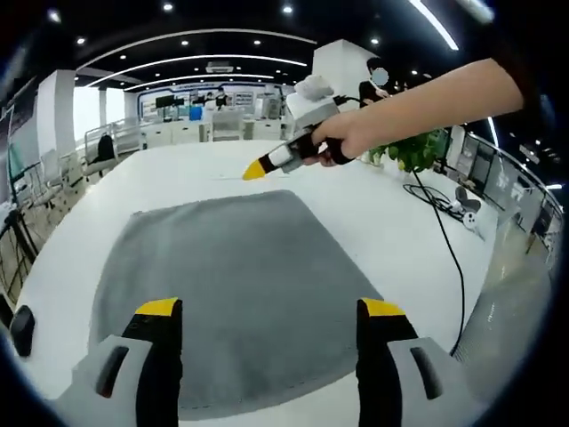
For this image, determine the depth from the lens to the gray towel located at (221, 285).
20.4 centimeters.
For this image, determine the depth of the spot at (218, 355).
13.2 centimeters.
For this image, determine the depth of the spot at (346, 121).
20.7 centimeters.
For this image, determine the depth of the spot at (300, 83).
22.4 centimeters.
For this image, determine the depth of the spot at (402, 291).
21.0 centimeters.
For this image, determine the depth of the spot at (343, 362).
13.1 centimeters.
